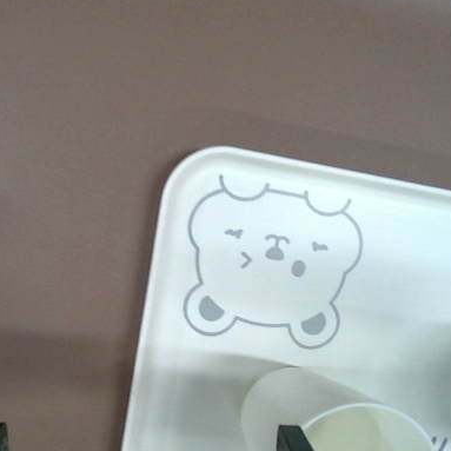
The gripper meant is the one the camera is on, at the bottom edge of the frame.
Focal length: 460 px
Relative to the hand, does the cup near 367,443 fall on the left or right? Right.
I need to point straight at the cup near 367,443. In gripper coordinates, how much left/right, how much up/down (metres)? Right by 0.118 metres; down by 0.036 metres.
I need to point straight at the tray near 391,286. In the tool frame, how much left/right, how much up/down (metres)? Right by 0.141 metres; up by 0.047 metres.
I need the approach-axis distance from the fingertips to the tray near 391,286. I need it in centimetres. 11.1 centimetres.
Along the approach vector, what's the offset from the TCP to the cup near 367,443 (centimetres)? 8.1 centimetres.
